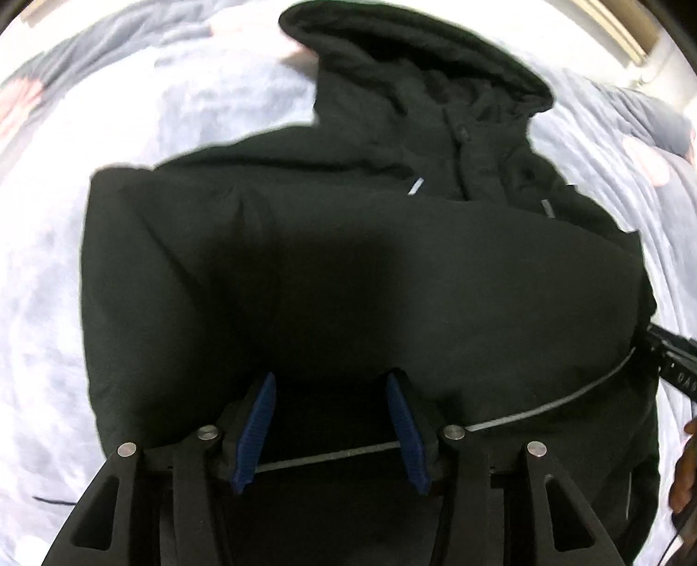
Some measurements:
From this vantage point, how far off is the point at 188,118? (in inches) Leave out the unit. 7.0
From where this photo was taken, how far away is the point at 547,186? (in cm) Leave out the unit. 19.1
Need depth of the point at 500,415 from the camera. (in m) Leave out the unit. 0.112
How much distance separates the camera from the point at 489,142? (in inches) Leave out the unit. 7.8
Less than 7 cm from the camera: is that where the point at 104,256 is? Nope
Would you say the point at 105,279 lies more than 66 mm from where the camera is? Yep
